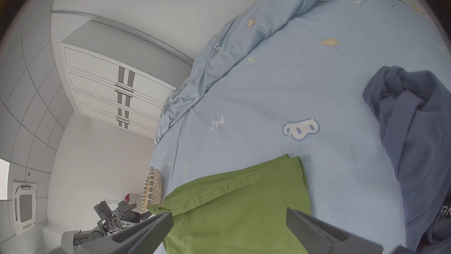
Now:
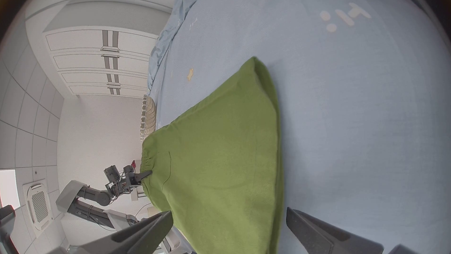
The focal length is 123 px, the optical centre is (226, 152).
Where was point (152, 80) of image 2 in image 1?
[161, 135]
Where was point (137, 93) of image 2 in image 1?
[145, 132]
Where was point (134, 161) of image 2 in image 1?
[128, 195]
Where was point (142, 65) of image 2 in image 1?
[154, 109]
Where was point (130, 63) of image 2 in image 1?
[143, 105]
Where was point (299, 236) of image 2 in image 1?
on the gripper
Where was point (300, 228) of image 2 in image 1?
on the gripper
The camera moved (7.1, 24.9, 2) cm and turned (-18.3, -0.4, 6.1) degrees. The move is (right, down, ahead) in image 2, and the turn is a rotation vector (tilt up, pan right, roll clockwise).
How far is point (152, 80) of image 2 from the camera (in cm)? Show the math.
Match in image 1: (161, 135)
Lens distortion: too large to triangulate
Depth by eye: about 90.0 cm
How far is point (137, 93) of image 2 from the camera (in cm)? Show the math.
Match in image 1: (145, 132)
Lens distortion: too large to triangulate
Depth by eye: about 186.6 cm
